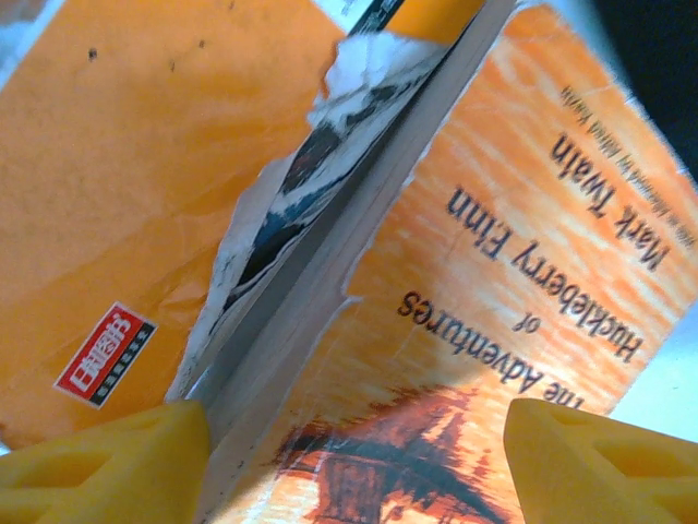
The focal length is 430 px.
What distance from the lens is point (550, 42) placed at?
0.302 ft

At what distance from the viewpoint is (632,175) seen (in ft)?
0.34

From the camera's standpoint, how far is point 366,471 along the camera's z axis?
10.2 centimetres

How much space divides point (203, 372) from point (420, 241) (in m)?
0.06

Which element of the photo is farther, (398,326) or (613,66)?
(613,66)

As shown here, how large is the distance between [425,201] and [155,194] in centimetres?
5.8

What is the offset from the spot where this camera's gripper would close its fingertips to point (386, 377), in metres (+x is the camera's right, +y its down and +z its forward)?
(0.007, -0.008, 0.003)

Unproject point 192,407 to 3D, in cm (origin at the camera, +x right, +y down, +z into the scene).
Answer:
(-3.2, 3.0, 8.8)

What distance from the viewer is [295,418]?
3.65 inches

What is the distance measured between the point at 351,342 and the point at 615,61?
0.343ft

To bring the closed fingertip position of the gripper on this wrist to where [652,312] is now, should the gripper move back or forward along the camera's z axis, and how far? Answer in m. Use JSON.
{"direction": "forward", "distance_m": 0.025}

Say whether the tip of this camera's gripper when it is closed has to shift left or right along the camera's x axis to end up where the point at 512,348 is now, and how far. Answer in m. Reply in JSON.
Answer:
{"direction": "right", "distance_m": 0.039}

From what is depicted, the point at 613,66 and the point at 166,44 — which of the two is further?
the point at 613,66

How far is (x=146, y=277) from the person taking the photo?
9.7 cm

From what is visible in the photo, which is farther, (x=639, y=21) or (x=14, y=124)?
(x=639, y=21)

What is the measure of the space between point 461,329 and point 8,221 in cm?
9.9

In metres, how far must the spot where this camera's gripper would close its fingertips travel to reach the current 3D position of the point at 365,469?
0.02

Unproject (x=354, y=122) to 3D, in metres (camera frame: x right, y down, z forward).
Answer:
(0.001, -0.032, 0.102)

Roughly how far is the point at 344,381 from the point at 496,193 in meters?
0.05

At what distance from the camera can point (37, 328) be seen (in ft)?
0.30

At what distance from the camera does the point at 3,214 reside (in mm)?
86

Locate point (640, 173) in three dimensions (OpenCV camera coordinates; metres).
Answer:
(0.073, -0.022, 0.106)

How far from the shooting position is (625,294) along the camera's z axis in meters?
0.11

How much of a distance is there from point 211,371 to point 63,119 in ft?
0.21

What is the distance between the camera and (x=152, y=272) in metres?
0.10
